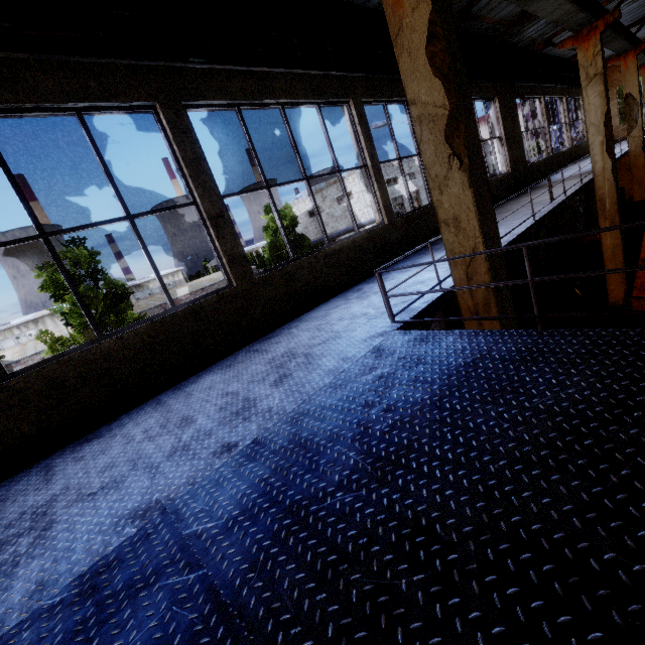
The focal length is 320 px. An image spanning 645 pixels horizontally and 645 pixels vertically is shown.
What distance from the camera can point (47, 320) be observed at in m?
36.9

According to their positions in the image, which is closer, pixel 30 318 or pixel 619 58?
pixel 619 58

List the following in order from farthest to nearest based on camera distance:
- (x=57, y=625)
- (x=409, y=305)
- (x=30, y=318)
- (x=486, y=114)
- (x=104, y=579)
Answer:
(x=30, y=318)
(x=486, y=114)
(x=409, y=305)
(x=104, y=579)
(x=57, y=625)

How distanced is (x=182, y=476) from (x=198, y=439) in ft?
1.46

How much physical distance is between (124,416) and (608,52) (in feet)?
104

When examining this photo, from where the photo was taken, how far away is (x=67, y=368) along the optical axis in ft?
12.0

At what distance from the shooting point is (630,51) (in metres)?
13.0

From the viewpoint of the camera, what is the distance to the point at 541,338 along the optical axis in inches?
90.3

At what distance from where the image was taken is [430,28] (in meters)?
3.15

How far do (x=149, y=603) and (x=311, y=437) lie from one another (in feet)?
3.60

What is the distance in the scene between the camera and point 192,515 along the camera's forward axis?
1.83 meters

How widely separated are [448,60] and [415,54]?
1.13ft

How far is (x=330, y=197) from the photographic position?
144 ft

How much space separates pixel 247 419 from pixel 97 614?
1.40 meters

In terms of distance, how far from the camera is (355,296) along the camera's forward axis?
568 centimetres

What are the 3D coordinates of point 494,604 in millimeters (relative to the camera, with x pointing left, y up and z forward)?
(-523, -857, 981)

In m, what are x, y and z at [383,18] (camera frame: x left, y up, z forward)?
(-1.42, 7.08, 7.51)

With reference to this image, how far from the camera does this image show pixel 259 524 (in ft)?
5.23

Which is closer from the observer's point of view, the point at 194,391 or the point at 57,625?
the point at 57,625

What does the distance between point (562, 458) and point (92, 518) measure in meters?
2.76

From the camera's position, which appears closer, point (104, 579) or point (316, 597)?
point (316, 597)

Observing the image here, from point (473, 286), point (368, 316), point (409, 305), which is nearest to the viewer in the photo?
point (473, 286)

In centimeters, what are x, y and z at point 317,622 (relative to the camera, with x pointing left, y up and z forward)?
(2, -102, 110)
